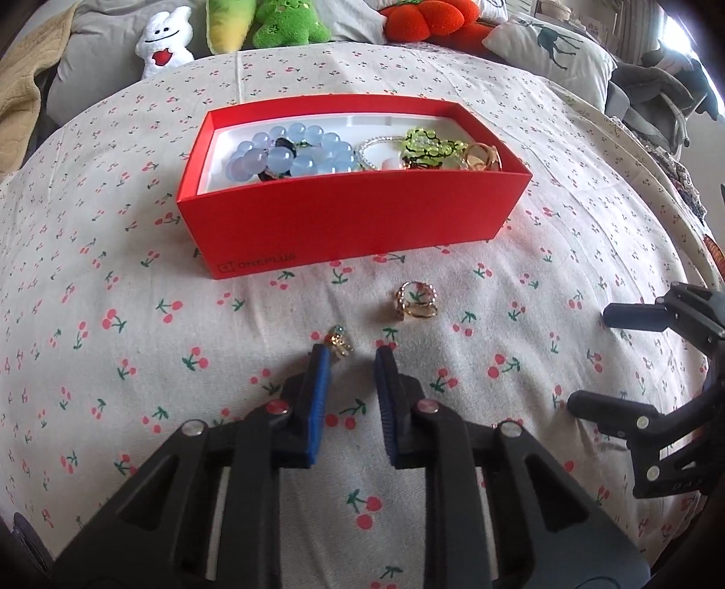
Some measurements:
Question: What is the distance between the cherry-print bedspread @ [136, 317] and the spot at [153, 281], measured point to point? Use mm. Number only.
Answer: 23

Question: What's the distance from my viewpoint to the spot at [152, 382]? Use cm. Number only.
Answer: 9.7

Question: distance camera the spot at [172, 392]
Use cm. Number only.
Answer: 9.7

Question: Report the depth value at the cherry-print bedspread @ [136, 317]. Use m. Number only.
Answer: 0.110

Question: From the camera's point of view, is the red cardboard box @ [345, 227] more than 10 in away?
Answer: no

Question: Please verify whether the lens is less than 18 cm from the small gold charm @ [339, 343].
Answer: yes

